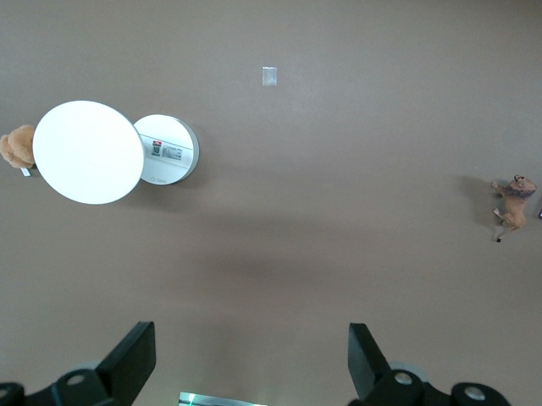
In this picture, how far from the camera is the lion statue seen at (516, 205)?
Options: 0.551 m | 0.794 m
0.551 m
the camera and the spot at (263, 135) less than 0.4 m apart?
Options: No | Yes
No
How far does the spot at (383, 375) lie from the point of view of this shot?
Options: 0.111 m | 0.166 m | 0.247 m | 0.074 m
0.111 m
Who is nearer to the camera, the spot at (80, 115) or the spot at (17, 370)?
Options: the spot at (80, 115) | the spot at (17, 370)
the spot at (80, 115)
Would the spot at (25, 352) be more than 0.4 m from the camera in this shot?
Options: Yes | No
Yes
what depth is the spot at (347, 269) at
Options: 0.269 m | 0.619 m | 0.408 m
0.619 m
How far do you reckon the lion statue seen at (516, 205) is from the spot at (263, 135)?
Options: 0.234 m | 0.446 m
0.446 m
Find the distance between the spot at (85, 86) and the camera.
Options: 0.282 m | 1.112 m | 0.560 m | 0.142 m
0.560 m
